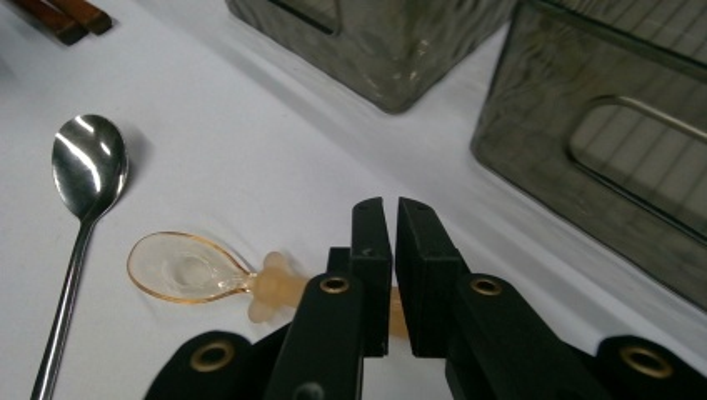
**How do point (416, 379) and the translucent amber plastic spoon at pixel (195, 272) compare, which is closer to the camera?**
point (416, 379)

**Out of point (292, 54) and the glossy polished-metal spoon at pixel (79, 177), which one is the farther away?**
point (292, 54)

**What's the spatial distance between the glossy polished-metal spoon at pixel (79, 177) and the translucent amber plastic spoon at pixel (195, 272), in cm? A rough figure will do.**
8

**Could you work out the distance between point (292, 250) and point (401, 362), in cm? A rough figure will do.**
6

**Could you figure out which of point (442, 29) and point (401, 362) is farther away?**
point (442, 29)

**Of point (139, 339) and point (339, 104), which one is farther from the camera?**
point (339, 104)

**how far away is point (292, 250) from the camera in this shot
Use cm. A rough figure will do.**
15

